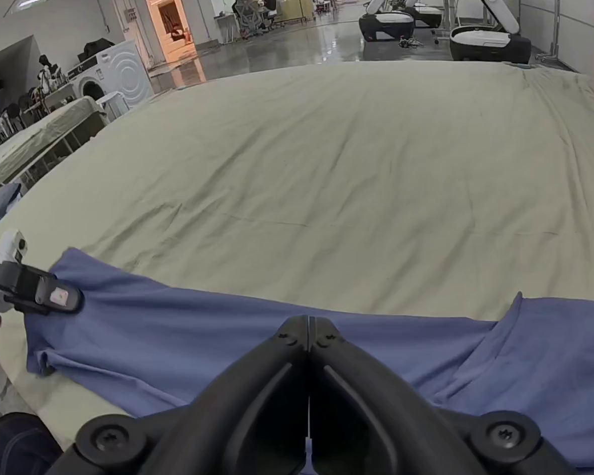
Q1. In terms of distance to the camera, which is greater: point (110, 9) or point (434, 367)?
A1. Point (110, 9).

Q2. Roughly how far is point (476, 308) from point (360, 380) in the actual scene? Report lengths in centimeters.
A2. 21.4 cm.

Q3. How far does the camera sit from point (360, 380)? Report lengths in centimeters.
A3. 7.1 cm.

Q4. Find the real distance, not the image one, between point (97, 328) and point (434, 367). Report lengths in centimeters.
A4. 36.2 cm.

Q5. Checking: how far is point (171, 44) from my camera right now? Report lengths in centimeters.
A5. 612.7 cm.

